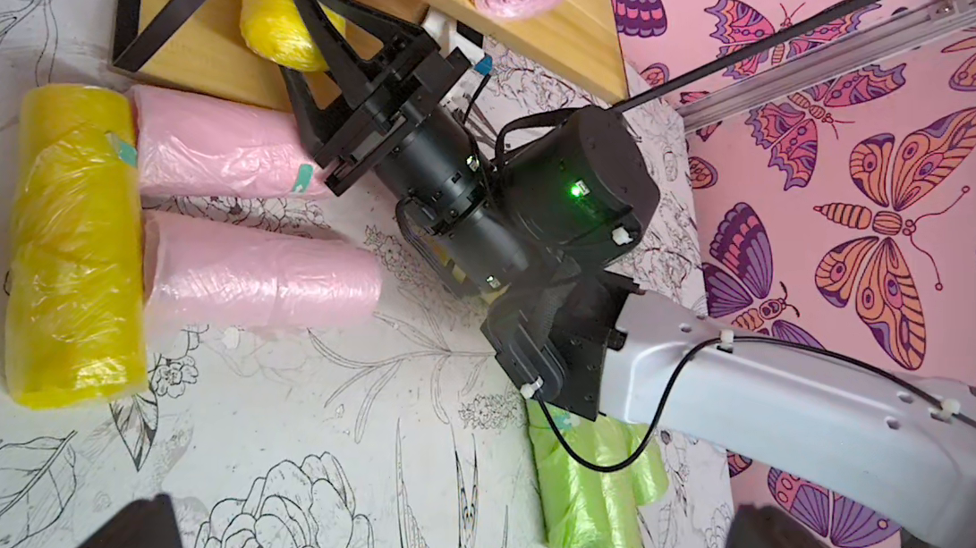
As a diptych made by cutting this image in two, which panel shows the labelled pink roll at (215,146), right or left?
Left

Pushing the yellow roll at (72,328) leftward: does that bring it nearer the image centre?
No

